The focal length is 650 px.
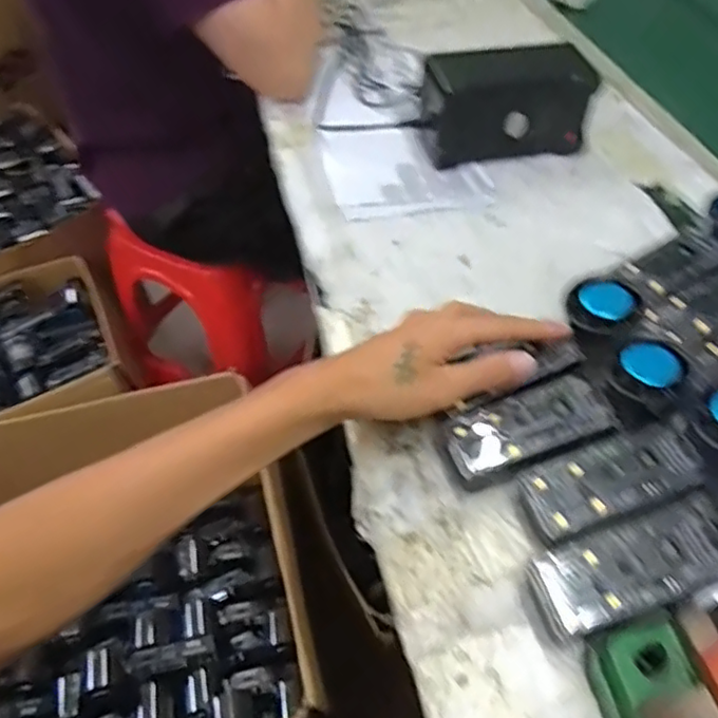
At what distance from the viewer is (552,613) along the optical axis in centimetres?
34.2

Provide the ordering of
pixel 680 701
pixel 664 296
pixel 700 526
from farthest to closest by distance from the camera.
pixel 664 296 → pixel 700 526 → pixel 680 701

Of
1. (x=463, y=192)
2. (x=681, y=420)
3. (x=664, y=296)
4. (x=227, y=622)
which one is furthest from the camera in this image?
(x=227, y=622)

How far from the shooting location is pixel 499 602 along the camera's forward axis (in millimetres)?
370

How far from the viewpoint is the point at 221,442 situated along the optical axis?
0.379 metres

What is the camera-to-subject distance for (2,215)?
4.606 ft

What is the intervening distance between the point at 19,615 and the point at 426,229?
16.16 inches

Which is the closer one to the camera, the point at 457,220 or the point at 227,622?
the point at 457,220

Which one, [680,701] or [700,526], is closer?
[680,701]

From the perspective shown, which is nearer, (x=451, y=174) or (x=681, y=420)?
(x=681, y=420)

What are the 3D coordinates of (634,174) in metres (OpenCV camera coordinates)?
(0.270, -0.181, 0.628)

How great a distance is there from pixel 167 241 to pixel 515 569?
78.5 cm

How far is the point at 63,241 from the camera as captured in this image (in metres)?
1.351

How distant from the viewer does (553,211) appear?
1.953 ft

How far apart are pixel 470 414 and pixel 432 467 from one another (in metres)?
0.043

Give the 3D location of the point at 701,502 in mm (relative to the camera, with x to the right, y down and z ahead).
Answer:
(196, 82, 368)

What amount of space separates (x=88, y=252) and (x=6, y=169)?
0.386m

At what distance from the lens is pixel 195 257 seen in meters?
1.035

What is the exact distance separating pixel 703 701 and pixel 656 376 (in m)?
0.181

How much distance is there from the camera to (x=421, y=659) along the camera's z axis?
0.358 m

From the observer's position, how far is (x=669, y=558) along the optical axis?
349 millimetres

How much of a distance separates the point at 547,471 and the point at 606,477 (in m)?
0.034

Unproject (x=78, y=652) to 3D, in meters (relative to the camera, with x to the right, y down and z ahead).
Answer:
(-0.378, 0.395, 0.895)
